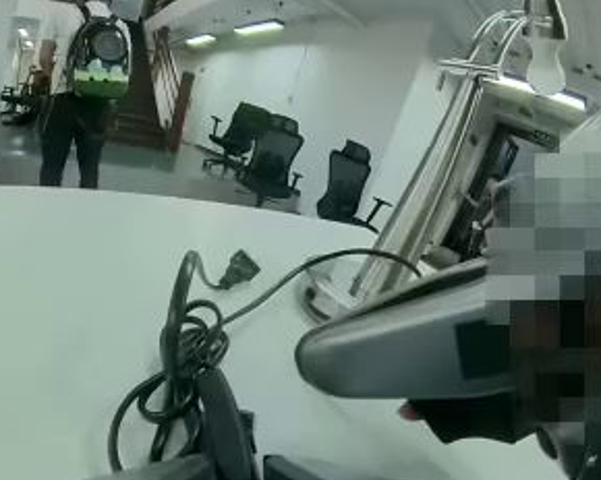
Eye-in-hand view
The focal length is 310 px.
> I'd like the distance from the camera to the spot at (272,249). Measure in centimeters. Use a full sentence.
Measured from the camera, the spot at (272,249) is 40.5 centimeters away.
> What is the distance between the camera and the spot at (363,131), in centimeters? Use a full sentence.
Seen from the camera, the spot at (363,131) lies at a depth of 369.5 centimeters.
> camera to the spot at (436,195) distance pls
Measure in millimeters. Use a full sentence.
The estimated depth of the spot at (436,195) from the camera is 268 millimeters.
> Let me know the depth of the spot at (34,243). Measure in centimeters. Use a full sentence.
In this image, the depth of the spot at (34,243) is roughly 21.0 centimeters.
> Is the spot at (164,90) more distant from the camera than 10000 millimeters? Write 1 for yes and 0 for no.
0
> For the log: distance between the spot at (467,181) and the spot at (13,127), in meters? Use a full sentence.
The spot at (467,181) and the spot at (13,127) sit about 7.099 meters from each other.
